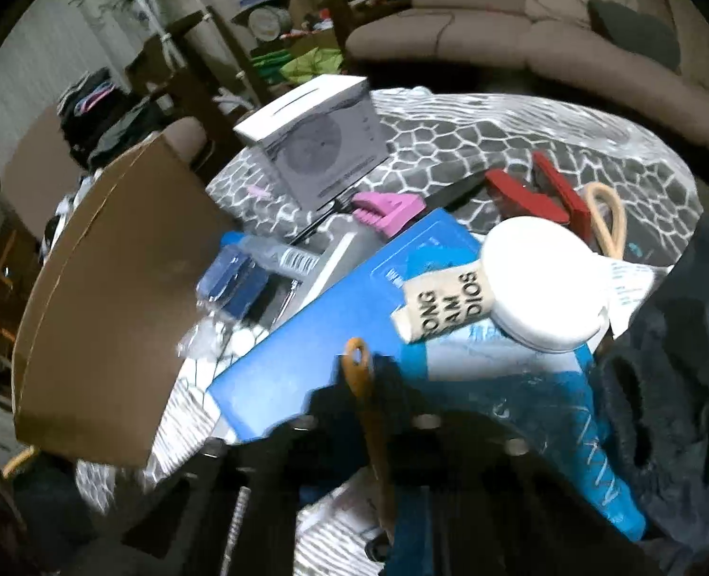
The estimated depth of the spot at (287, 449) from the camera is 6.9 cm.
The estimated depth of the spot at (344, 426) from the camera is 8.5 cm.
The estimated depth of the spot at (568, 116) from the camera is 23.7 cm.
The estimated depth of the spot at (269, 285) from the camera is 25.7 cm.
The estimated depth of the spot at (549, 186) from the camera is 18.6 cm.
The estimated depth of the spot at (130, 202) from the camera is 17.0 cm.
